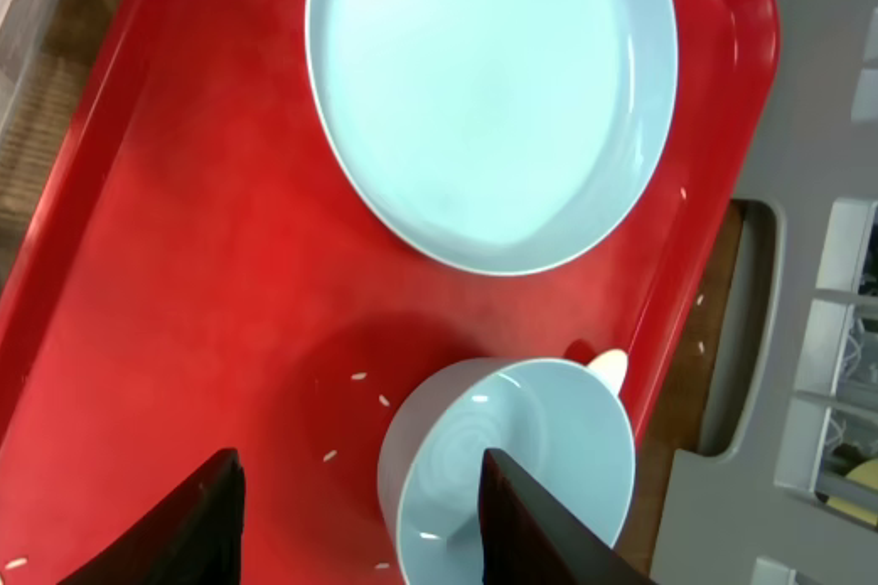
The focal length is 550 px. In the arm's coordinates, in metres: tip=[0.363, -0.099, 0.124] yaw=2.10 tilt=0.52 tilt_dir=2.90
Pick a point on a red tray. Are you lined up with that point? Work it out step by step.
Red tray: at (218, 289)
Where the gripper would land: (241, 338)
Error right in the image ≈ -0.008 m
Error up in the image ≈ 0.020 m
Image right, in the arm's axes = (cos(yaw), sin(yaw)) = (cos(2.10), sin(2.10)) = (-0.505, 0.863)
Image up, in the arm's axes = (-sin(yaw), cos(yaw)) = (-0.863, -0.505)
Move = error right × image right + error up × image up = -0.008 × (-0.505, 0.863) + 0.020 × (-0.863, -0.505) = (-0.013, -0.017) m
Goal = tip + move = (0.363, -0.099) + (-0.013, -0.017) = (0.350, -0.116) m
Distance to move = √((-0.013)² + (-0.017)²) = 0.021 m
Lined up (within 0.02 m)? 0.021 ≥ 0.02, so no
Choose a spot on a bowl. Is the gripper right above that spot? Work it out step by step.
Bowl: at (494, 81)
Where the gripper would land: (241, 338)
Error right in the image ≈ 0.113 m
Error up in the image ≈ 0.110 m
Image right, in the arm's axes = (cos(yaw), sin(yaw)) = (cos(2.10), sin(2.10)) = (-0.505, 0.863)
Image up, in the arm's axes = (-sin(yaw), cos(yaw)) = (-0.863, -0.505)
Move = error right × image right + error up × image up = 0.113 × (-0.505, 0.863) + 0.110 × (-0.863, -0.505) = (-0.152, 0.042) m
Goal = tip + move = (0.363, -0.099) + (-0.152, 0.042) = (0.211, -0.057) m
Distance to move = √((-0.152)² + 0.042²) = 0.158 m
Lined up (within 0.02 m)? 0.158 ≥ 0.02, so no
